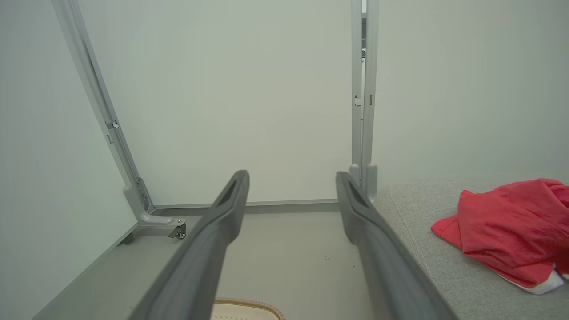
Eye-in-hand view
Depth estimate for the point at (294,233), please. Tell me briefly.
867 mm.
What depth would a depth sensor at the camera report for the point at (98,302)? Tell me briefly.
Roughly 675 mm from the viewpoint.
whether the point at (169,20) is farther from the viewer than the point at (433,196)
Yes.
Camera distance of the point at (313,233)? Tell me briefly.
Around 854 mm.
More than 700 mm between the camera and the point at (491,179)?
No.
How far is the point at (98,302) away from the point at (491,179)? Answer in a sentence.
It's about 1139 mm.
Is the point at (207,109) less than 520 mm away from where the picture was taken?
No.
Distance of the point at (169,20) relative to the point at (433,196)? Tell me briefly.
Just about 936 mm.
